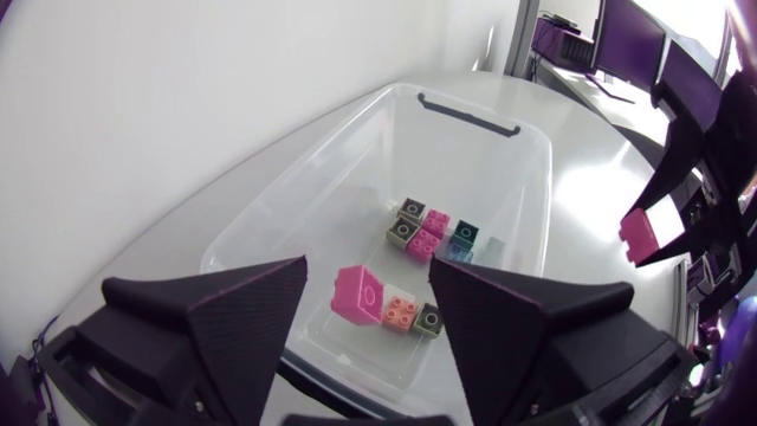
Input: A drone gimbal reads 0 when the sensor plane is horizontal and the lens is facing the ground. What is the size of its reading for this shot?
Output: about 38 degrees
